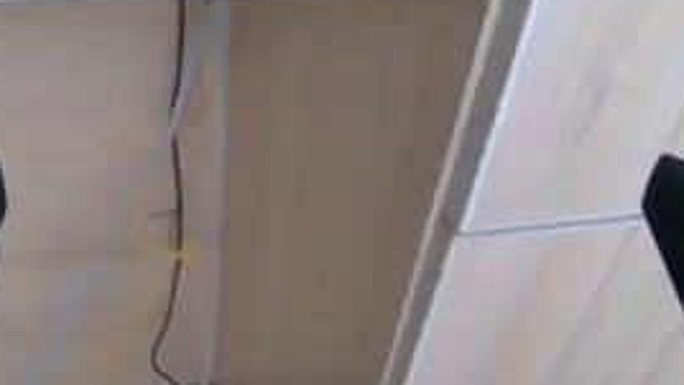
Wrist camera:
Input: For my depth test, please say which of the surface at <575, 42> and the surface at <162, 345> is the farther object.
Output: The surface at <162, 345>
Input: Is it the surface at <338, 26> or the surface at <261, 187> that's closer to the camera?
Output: The surface at <338, 26>
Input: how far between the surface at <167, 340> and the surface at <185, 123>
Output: About 37.7 centimetres
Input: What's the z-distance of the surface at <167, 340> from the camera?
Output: About 116.0 centimetres
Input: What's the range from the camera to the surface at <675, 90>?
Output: About 36.6 centimetres
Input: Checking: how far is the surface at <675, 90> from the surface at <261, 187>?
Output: About 46.7 centimetres
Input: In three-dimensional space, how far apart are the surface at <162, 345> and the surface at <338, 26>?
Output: About 75.3 centimetres
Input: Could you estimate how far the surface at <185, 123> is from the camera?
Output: About 92.1 centimetres
